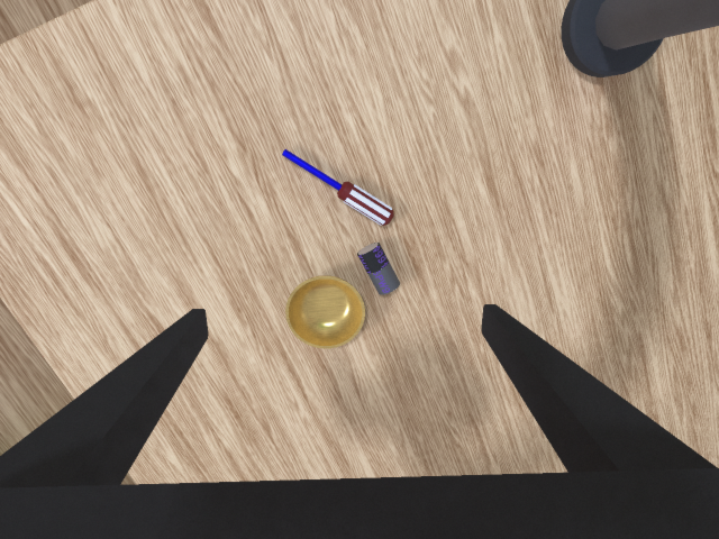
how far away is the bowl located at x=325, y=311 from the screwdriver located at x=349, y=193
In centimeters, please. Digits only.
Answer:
14
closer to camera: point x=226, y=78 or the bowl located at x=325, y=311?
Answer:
point x=226, y=78
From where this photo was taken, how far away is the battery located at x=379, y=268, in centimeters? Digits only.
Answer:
45
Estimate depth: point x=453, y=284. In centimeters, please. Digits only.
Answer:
48
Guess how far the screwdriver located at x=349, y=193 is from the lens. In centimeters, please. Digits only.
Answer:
43
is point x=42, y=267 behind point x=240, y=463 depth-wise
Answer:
No
